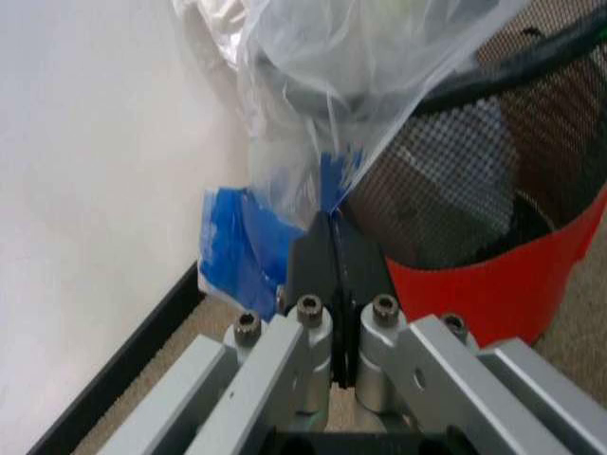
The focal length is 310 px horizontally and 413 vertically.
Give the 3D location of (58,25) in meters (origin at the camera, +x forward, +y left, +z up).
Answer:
(0.307, 0.244, 0.154)

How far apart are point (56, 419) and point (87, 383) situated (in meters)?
0.056

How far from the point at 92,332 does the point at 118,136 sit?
0.220 m

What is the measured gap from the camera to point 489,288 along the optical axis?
0.208 meters

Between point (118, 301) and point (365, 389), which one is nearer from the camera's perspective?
point (365, 389)

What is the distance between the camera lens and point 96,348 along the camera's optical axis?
17.56 inches

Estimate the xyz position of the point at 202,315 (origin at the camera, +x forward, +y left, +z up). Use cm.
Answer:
(49.1, 15.6, -10.4)

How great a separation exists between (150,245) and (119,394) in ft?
0.656

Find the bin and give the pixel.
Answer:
(455, 190)

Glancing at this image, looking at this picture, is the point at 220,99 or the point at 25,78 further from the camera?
the point at 220,99

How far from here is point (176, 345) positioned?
1.589ft

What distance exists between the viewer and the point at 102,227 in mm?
394

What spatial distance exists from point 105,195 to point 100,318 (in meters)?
0.142

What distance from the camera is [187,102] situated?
1.300ft

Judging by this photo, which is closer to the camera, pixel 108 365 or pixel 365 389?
pixel 365 389

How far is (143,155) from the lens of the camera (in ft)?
1.280

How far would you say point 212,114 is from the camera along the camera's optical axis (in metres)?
0.419

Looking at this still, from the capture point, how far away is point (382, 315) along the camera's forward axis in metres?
0.087
